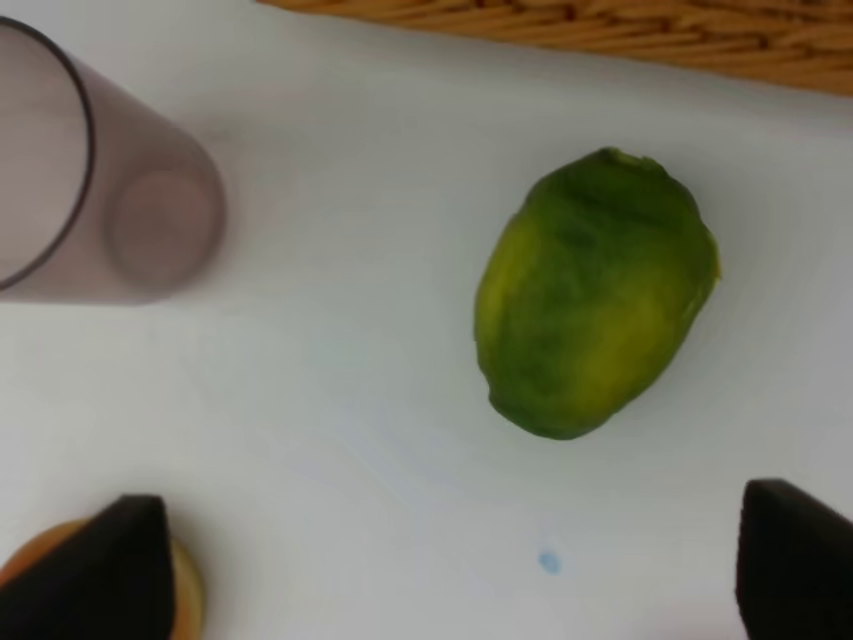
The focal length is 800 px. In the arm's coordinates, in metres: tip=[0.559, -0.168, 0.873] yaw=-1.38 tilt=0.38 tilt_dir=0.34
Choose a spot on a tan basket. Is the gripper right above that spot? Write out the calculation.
Tan basket: at (795, 43)
Going straight down, the gripper lands at: (463, 422)
Error right in the picture: about 0.092 m
Error up in the picture: about 0.106 m
Picture right, in the arm's axes = (cos(yaw), sin(yaw)) = (cos(-1.38), sin(-1.38)) = (0.190, -0.982)
Picture up, in the arm's axes = (-sin(yaw), cos(yaw)) = (0.982, 0.190)
Move = error right * picture right + error up * picture up = 0.092 * (0.190, -0.982) + 0.106 * (0.982, 0.190) = (0.122, -0.070) m
Target = tip + move = (0.559, -0.168) + (0.122, -0.070) = (0.681, -0.238) m
Distance to move = sqrt(0.122^2 + (-0.070)^2) = 0.141 m
Lined up (within 0.02 m)? 0.141 >= 0.02, so no
